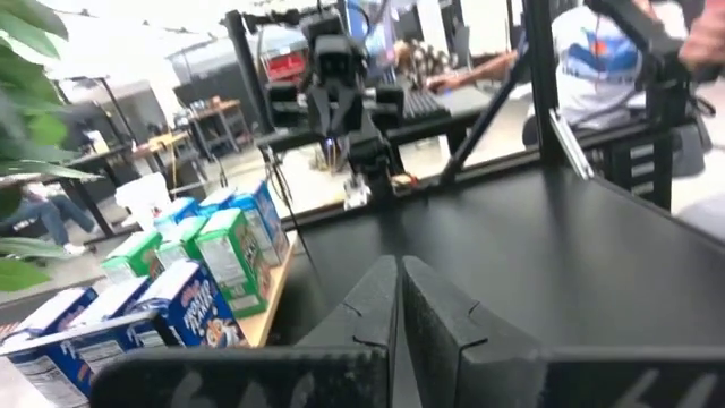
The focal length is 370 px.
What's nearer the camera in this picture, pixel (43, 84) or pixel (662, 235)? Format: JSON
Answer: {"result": "pixel (43, 84)"}
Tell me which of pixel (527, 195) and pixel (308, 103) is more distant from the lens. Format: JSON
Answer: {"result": "pixel (527, 195)"}
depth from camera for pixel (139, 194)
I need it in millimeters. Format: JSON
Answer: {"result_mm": 3718}
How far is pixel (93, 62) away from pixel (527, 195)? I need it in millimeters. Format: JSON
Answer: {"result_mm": 5091}
